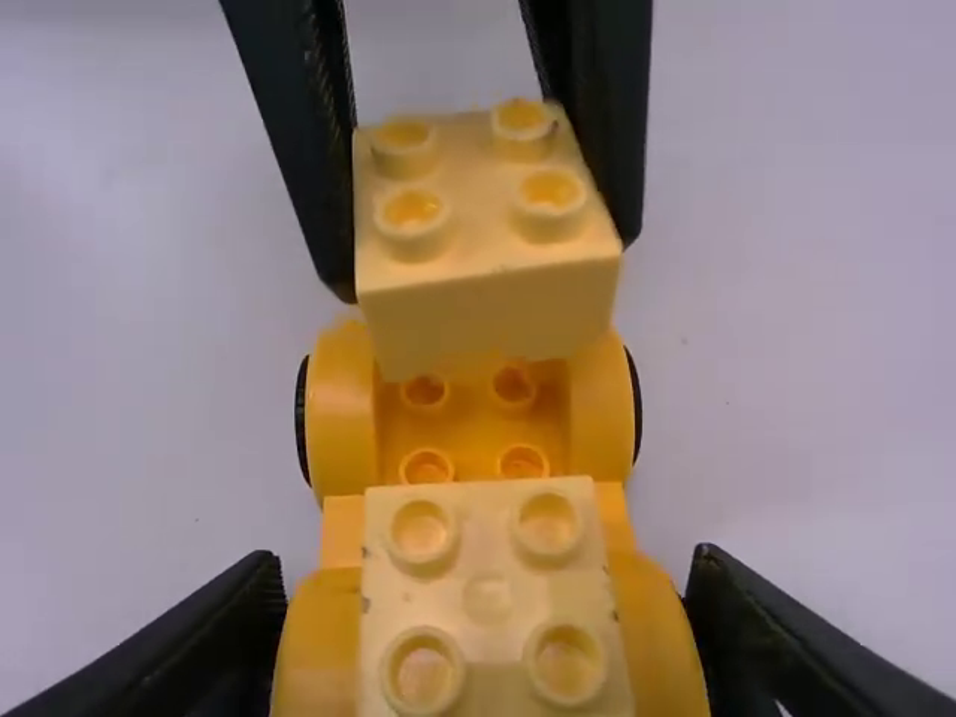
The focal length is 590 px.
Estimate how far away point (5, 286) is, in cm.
15.0
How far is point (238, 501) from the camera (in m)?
0.12
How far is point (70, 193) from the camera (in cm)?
17.0
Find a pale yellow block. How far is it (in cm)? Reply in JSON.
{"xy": [486, 224], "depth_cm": 7.4}
